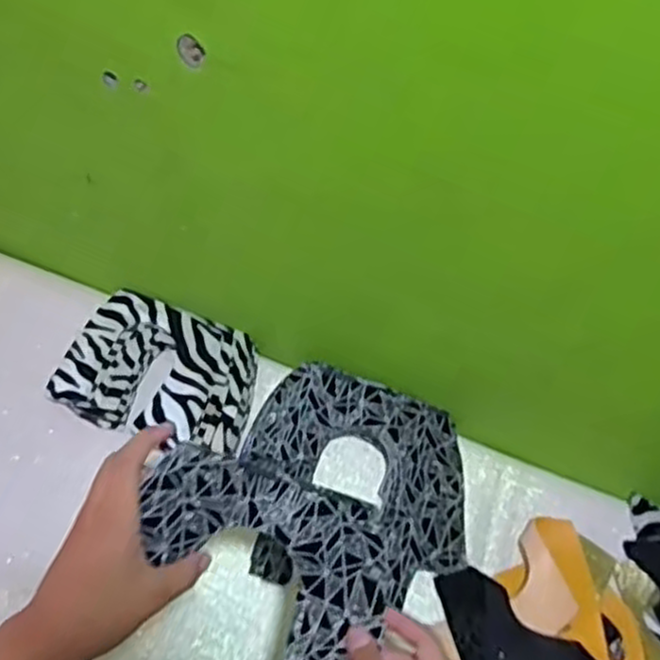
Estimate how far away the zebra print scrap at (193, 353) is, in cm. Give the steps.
Opposite edges: (67, 349), (249, 415)
Real span ≈ 18.0 cm
Apparent span = √((249 − 67)² + (415 − 349)²) = 194 px
Focal length ≈ 760 px
Depth = focal length × real span / apparent span = 760 × 18.0 / 194 = 70.5 cm
